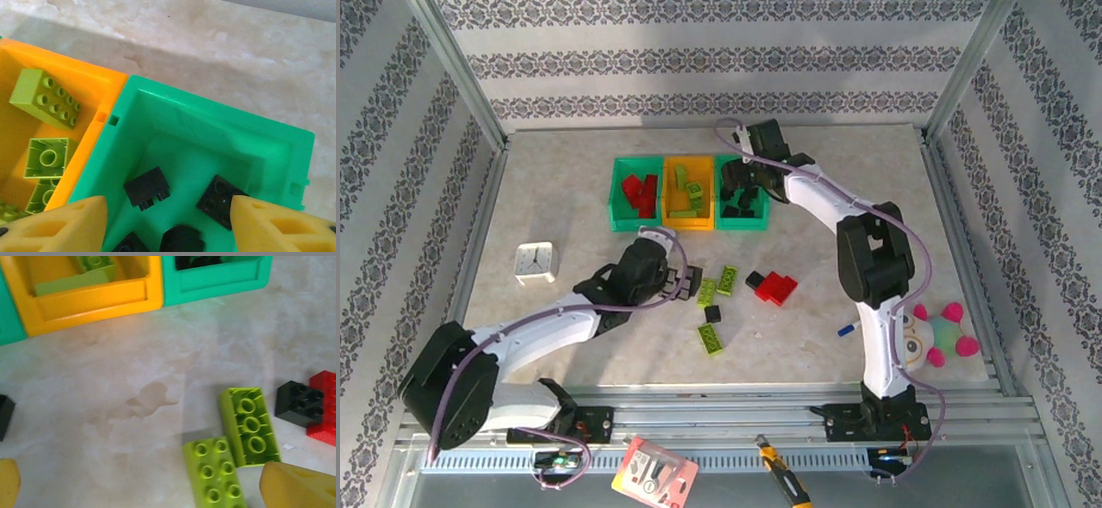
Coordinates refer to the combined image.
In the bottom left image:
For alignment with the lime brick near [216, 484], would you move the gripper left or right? Hmm, right.
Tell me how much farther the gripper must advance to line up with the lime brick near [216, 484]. 56 millimeters from the fingertips.
